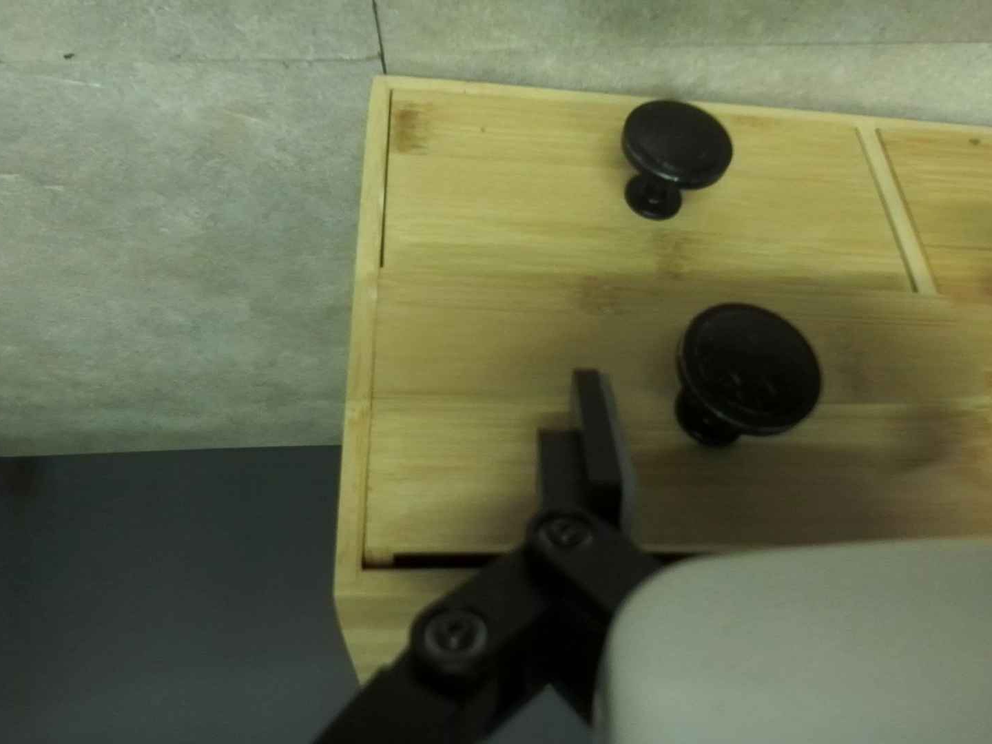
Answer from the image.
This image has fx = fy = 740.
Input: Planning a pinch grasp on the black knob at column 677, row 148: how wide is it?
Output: around 0.029 metres
